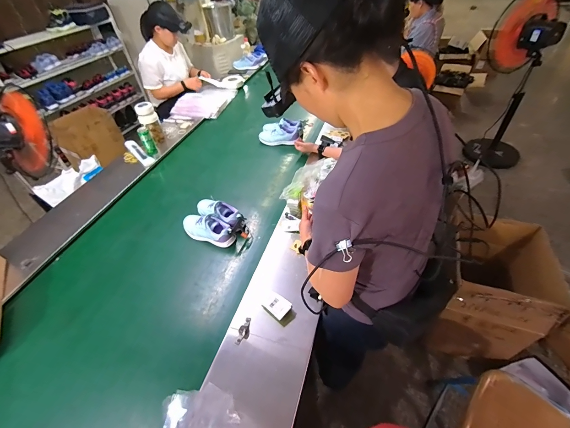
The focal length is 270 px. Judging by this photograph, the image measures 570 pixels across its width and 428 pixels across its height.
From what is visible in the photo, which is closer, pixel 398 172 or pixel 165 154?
pixel 398 172

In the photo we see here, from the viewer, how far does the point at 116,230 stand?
1.093 meters

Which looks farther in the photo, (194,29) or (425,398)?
(194,29)

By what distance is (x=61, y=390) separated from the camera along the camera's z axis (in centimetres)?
71.7

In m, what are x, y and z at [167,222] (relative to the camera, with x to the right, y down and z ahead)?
(-0.490, 0.038, 1.130)

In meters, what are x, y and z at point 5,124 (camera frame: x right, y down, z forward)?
(-1.419, -0.451, 1.366)

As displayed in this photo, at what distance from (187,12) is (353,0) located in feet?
7.417

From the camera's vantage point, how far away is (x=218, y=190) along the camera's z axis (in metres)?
1.270

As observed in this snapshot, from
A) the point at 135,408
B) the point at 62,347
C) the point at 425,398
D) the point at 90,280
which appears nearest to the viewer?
the point at 135,408

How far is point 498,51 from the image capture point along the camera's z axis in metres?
1.840

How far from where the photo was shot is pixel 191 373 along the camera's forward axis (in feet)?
2.402

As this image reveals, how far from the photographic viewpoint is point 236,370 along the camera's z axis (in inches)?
27.92

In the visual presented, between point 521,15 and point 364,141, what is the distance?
7.064 ft

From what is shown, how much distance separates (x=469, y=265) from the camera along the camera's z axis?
128.1 cm

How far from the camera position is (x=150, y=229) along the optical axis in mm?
1097

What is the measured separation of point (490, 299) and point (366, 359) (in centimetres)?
51.7

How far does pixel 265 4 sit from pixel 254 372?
77.9cm

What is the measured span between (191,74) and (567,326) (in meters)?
2.592

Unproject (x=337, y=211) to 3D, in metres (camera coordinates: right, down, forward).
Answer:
(0.080, -0.004, 0.419)

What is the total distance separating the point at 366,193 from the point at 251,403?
589mm

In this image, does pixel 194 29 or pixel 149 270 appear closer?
pixel 149 270

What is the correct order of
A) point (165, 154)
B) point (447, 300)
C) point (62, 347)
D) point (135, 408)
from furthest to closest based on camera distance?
point (165, 154), point (447, 300), point (62, 347), point (135, 408)

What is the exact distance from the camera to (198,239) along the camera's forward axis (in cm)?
105.2
